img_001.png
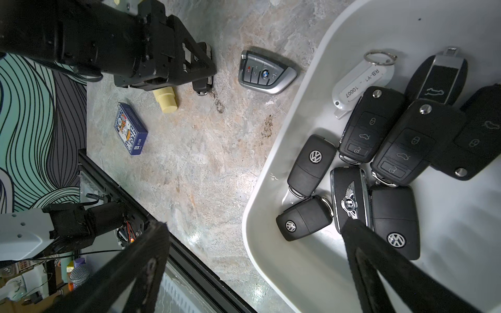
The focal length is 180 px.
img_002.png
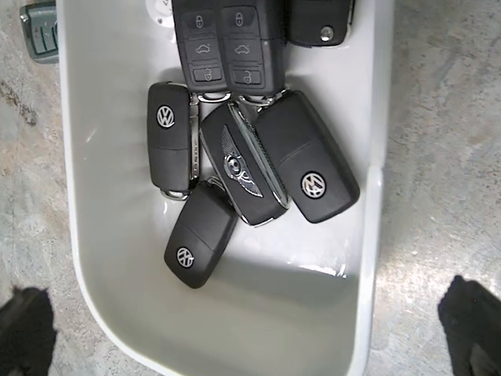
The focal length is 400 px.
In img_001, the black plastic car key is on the right.
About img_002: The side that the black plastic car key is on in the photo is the left.
